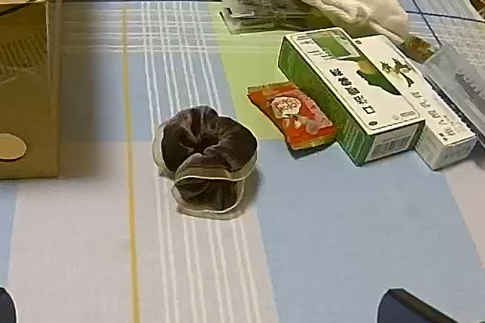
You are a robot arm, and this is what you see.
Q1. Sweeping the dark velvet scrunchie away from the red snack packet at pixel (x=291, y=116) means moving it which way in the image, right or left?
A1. left

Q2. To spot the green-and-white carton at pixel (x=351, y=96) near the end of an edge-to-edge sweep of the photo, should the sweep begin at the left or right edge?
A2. left

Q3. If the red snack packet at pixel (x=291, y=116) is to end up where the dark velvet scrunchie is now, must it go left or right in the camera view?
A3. left

